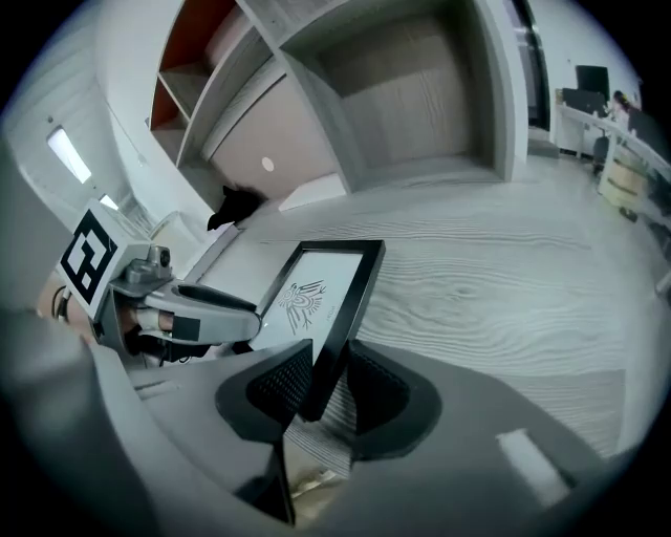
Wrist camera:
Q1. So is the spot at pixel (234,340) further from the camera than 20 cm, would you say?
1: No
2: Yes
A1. 1

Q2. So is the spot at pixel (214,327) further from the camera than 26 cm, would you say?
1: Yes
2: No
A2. 2

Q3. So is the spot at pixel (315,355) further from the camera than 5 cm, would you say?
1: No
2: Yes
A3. 2

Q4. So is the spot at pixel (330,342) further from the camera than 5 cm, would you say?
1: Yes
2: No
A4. 1

